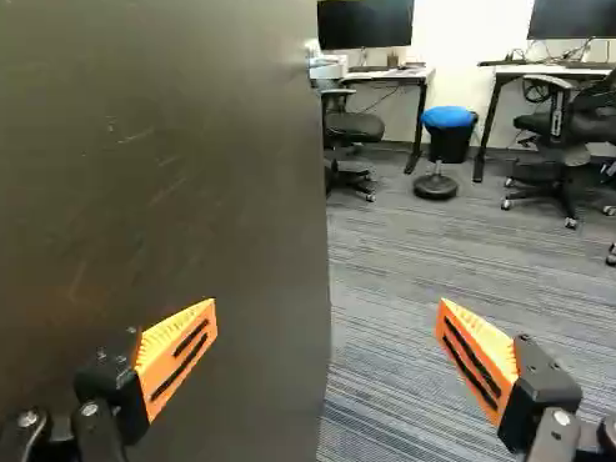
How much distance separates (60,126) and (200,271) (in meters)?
0.130

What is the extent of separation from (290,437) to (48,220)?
591 mm

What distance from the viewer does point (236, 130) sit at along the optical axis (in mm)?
279

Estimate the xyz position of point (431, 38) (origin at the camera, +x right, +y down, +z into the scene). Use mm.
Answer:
(1047, -1635, 2512)

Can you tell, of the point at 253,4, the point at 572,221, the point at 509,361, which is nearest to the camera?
the point at 509,361

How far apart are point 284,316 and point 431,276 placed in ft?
3.961

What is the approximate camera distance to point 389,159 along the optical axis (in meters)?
2.844

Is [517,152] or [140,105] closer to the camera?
[140,105]

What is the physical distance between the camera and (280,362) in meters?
0.469

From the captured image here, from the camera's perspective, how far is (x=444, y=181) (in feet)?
7.122

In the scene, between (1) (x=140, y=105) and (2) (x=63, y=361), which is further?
(1) (x=140, y=105)

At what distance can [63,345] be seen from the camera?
0.434 ft

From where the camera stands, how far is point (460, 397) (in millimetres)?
977

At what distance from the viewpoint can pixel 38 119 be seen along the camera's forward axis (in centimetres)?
12.1

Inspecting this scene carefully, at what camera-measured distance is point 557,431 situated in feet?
0.302

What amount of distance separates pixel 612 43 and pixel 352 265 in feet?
7.814

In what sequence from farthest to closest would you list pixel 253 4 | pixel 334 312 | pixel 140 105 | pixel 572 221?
pixel 572 221 → pixel 334 312 → pixel 253 4 → pixel 140 105

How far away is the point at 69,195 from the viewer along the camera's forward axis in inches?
5.22

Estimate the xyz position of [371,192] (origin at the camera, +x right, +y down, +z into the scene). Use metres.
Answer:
(0.465, -0.279, 2.160)

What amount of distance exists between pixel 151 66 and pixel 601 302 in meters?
1.796

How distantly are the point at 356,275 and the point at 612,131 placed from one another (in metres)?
1.588

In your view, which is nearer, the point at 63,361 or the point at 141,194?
the point at 63,361

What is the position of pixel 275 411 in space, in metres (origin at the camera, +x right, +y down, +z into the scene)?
(-0.050, 0.278, 0.451)
